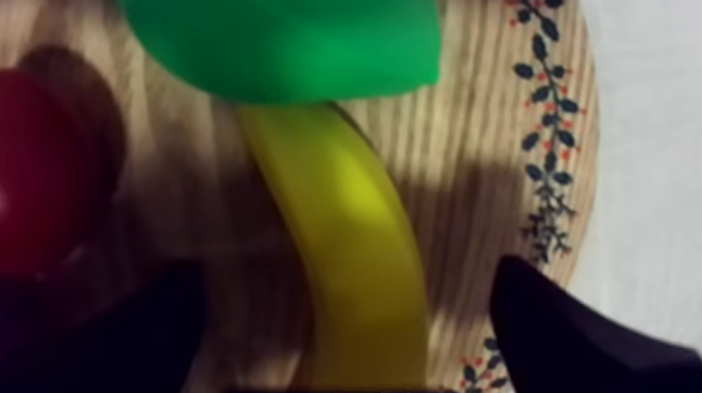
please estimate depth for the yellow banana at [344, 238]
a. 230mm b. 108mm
b
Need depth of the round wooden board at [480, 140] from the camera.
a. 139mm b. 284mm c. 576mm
a
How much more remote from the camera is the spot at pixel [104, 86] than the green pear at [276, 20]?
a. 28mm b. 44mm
a
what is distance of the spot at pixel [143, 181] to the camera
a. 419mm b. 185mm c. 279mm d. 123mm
d
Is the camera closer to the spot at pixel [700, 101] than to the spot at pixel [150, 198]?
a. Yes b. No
b
